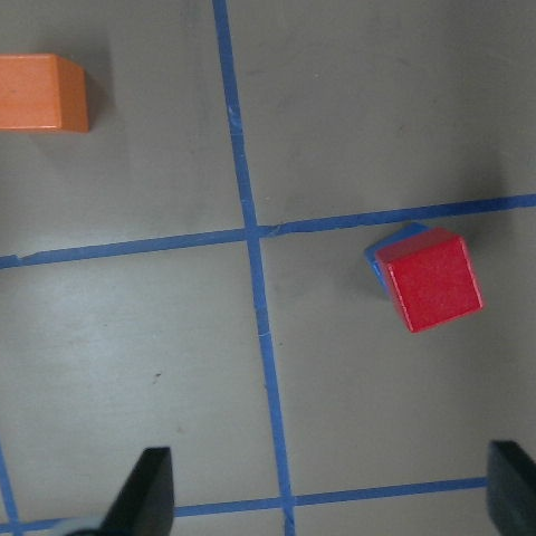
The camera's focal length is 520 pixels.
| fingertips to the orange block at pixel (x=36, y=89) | 31.3 cm. |
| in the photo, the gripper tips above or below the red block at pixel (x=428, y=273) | Below. |
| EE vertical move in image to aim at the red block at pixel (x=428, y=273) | Up. |
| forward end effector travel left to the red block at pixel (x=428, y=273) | 16.0 cm. |
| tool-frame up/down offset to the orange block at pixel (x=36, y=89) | 15.5 cm up. |
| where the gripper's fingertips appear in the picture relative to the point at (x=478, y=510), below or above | Above. |
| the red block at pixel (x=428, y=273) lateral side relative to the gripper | Right. |
